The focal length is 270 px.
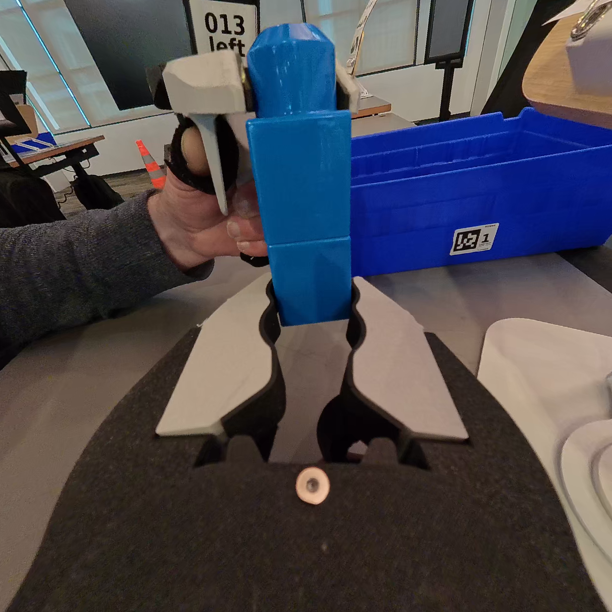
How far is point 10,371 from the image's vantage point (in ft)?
0.897

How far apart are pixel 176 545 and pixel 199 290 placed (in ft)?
1.044

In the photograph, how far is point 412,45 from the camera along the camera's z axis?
3725 millimetres

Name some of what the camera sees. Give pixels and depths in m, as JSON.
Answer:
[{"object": "blue bin", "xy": [475, 189], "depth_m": 0.221}, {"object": "grey table", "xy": [78, 361], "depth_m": 0.269}]

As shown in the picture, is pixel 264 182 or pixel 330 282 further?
pixel 330 282

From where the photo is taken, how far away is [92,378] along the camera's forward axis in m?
0.249

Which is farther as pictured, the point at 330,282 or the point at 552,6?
the point at 552,6

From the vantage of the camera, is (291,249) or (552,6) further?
(552,6)

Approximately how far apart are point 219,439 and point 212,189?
0.129 metres

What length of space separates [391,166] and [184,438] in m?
0.437

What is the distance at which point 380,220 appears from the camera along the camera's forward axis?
0.243 m

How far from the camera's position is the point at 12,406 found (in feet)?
0.785

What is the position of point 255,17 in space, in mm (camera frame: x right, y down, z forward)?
(-32, -184, 167)

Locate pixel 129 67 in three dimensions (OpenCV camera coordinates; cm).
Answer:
(-187.9, -255.2, 283.1)

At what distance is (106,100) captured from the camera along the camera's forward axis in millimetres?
4129

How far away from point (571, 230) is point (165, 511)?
365mm

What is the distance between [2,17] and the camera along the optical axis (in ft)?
11.509

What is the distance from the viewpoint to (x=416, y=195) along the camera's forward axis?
225 mm
